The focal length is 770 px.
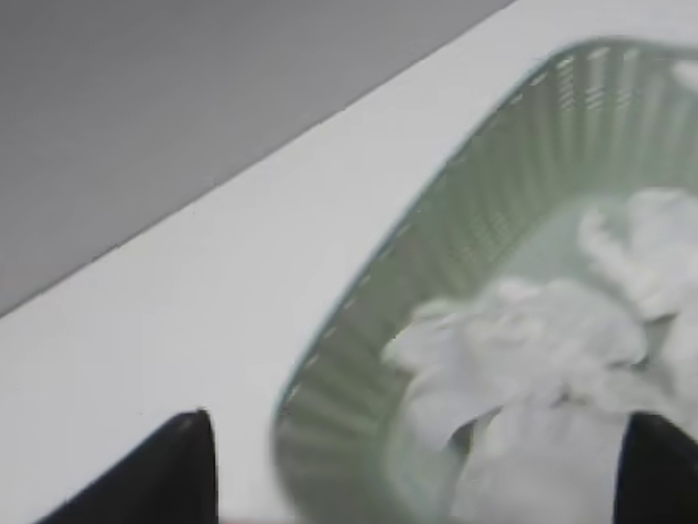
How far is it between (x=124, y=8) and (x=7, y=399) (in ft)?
0.630

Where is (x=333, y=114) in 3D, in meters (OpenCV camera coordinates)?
(-0.008, -0.076, 0.401)

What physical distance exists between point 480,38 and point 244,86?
122 millimetres

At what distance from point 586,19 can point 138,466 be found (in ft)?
1.142

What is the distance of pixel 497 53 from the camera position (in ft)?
1.267

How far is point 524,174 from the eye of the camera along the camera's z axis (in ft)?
0.983

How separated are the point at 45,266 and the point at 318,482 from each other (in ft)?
0.689

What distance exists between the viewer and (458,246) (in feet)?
0.980

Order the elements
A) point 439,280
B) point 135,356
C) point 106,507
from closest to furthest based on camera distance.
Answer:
point 106,507 → point 439,280 → point 135,356

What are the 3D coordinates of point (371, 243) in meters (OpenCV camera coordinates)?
(0.010, -0.009, 0.364)

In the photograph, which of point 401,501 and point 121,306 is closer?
point 401,501

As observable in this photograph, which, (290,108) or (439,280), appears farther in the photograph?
(290,108)

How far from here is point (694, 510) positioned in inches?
3.48

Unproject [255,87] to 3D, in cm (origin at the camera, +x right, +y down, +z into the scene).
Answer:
(-4.3, -8.1, 36.7)

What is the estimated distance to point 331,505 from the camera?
0.248 meters

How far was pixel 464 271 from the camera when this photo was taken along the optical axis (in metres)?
0.317

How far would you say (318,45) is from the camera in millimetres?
363

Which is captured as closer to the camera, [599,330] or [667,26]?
[599,330]

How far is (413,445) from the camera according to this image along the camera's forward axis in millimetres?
317

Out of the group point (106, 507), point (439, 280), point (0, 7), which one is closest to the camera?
point (106, 507)

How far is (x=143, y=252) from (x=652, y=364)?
9.53 inches

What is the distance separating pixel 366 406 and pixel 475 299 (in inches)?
2.82

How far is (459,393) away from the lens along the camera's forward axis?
319 millimetres
